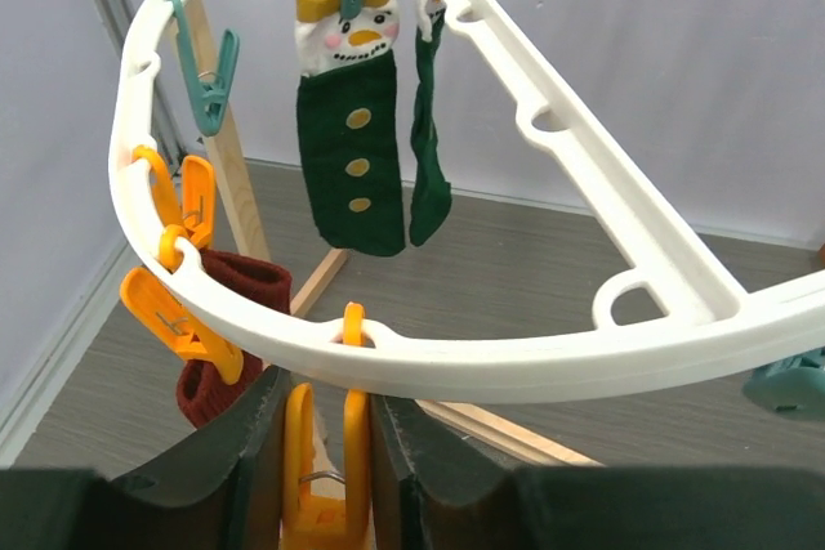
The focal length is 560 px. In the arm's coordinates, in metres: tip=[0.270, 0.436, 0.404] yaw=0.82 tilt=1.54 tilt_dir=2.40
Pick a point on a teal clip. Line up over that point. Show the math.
Teal clip: at (803, 387)
Spot straight below the gripper: (324, 381)
Error right in the picture ≈ 0.106 m
Error up in the picture ≈ -0.016 m
Picture right, in the arm's axes = (cos(yaw), sin(yaw)) = (cos(0.82), sin(0.82)) = (0.682, 0.731)
Picture up, in the arm's axes = (-sin(yaw), cos(yaw)) = (-0.731, 0.682)
Move = error right × picture right + error up × picture up = 0.106 × (0.682, 0.731) + (-0.016) × (-0.731, 0.682) = (0.084, 0.067) m
Goal = tip + move = (0.270, 0.436) + (0.084, 0.067) = (0.354, 0.503) m
Distance to move = √(0.084² + 0.067²) = 0.107 m
Lined up to begin with (within 0.02 m)? 0.107 ≥ 0.02, so no
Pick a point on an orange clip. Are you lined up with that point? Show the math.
Orange clip: at (196, 344)
Spot straight below the gripper: (324, 381)
Error right in the picture ≈ -0.047 m
Error up in the picture ≈ 0.031 m
Picture right, in the arm's axes = (cos(yaw), sin(yaw)) = (cos(0.82), sin(0.82)) = (0.682, 0.731)
Picture up, in the arm's axes = (-sin(yaw), cos(yaw)) = (-0.731, 0.682)
Move = error right × picture right + error up × picture up = -0.047 × (0.682, 0.731) + 0.031 × (-0.731, 0.682) = (-0.055, -0.013) m
Goal = tip + move = (0.270, 0.436) + (-0.055, -0.013) = (0.215, 0.423) m
Distance to move = √((-0.055)² + (-0.013)²) = 0.057 m
Lined up (within 0.02 m)? 0.057 ≥ 0.02, so no
